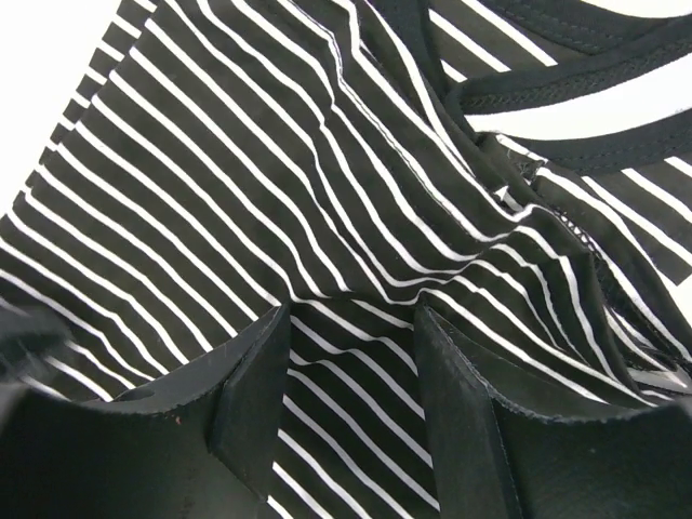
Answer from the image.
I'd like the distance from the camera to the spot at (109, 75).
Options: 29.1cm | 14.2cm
14.2cm

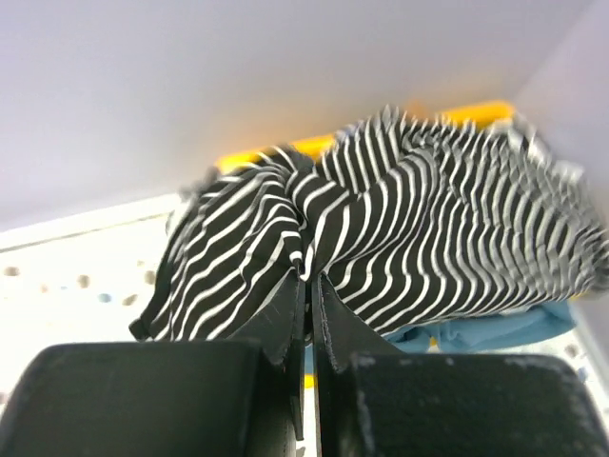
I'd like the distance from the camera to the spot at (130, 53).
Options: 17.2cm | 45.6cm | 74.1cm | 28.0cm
28.0cm

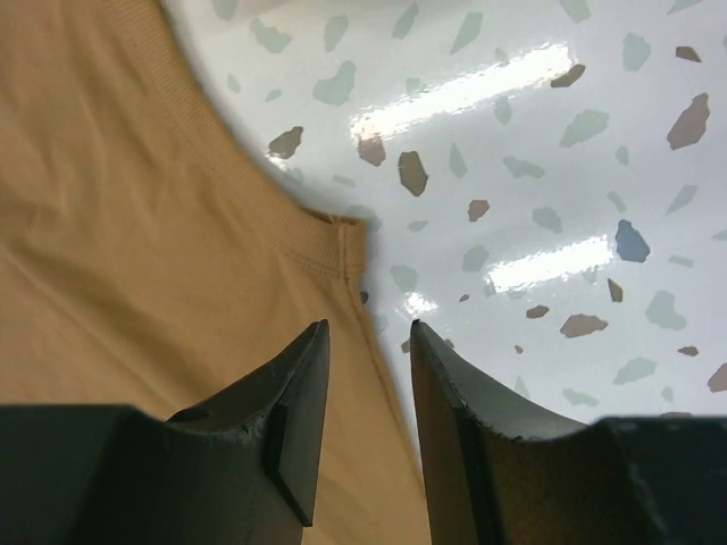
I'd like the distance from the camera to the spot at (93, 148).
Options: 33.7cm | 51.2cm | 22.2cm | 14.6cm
22.2cm

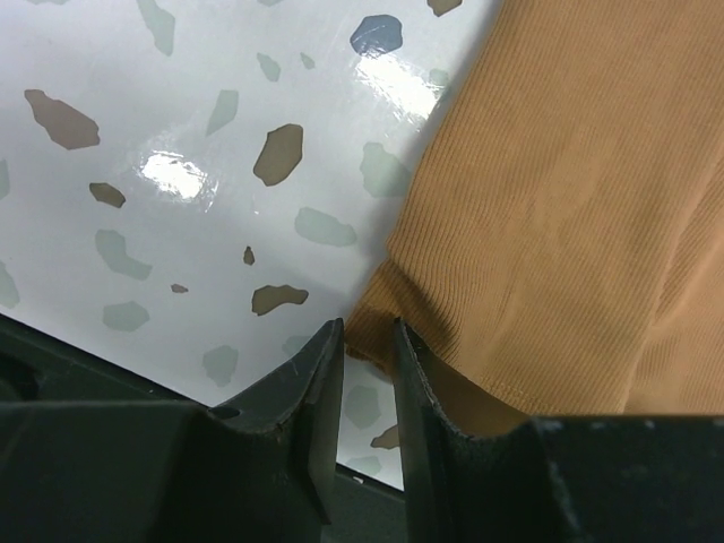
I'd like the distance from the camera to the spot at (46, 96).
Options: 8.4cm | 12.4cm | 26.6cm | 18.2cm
12.4cm

